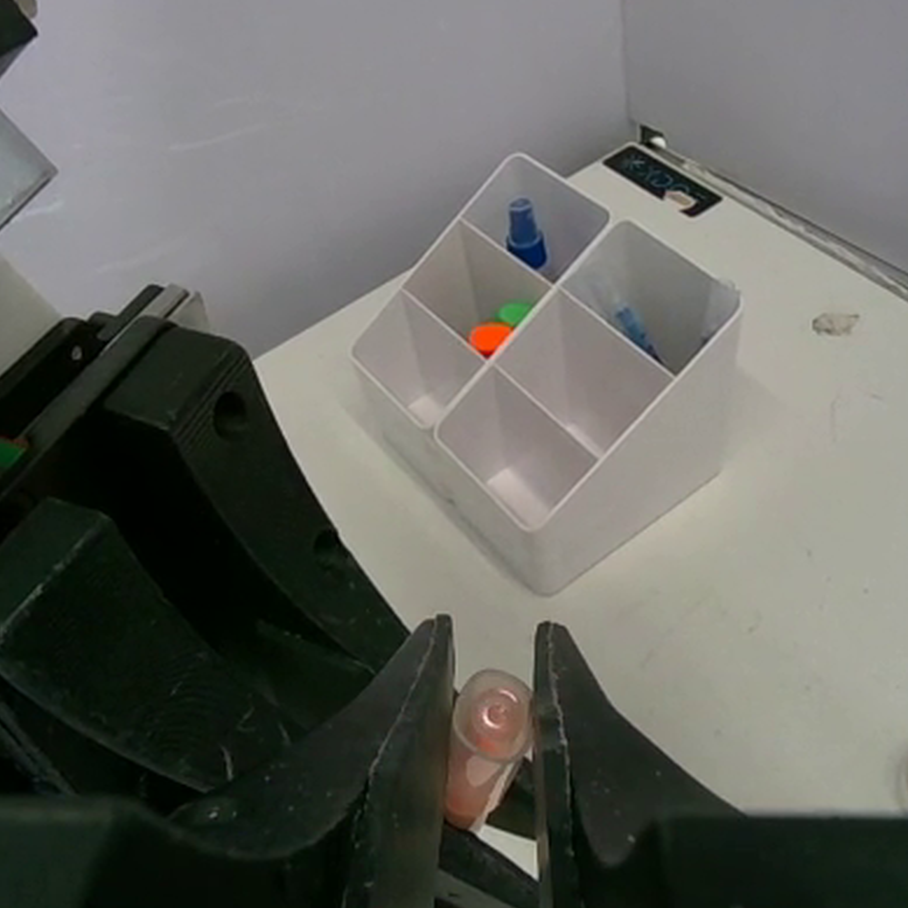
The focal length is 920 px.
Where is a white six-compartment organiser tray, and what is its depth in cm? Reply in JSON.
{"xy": [556, 444], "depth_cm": 49.3}
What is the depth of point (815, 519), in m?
0.509
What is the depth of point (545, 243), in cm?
53.9
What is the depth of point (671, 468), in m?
0.497
